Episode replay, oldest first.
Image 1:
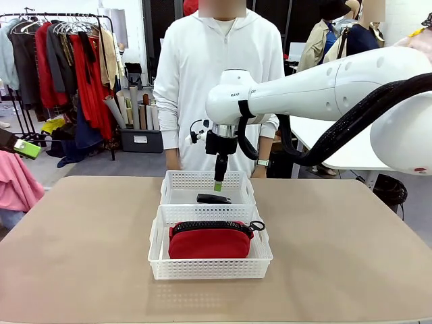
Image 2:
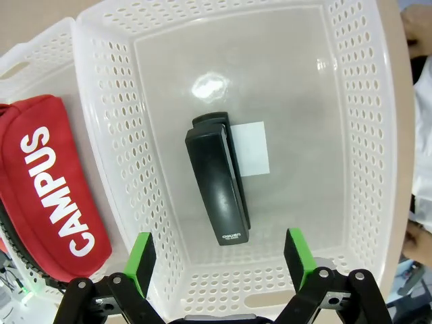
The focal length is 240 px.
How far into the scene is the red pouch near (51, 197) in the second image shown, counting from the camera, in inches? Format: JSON {"result_in": 8.4}
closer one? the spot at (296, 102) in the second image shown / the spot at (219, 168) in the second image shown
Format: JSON {"result": "spot at (219, 168) in the second image shown"}
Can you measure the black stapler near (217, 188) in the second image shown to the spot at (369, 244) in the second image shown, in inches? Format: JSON {"result_in": 6.0}
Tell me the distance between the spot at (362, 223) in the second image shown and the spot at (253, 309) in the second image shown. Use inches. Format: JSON {"result_in": 5.2}
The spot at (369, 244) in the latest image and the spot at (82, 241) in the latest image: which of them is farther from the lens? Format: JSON {"result": "spot at (82, 241) in the latest image"}
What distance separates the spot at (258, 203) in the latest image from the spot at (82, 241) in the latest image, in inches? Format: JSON {"result_in": 7.8}
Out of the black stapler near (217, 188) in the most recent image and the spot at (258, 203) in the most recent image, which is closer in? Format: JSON {"result": "black stapler near (217, 188) in the most recent image"}
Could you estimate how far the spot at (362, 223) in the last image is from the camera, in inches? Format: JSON {"result_in": 7.8}
